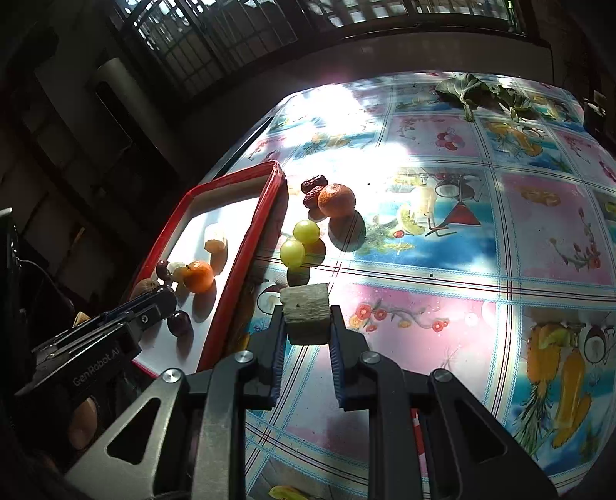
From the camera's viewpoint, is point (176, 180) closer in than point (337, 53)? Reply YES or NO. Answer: NO.
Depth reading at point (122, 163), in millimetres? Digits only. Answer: 1279
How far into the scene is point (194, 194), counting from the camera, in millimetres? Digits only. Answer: 390
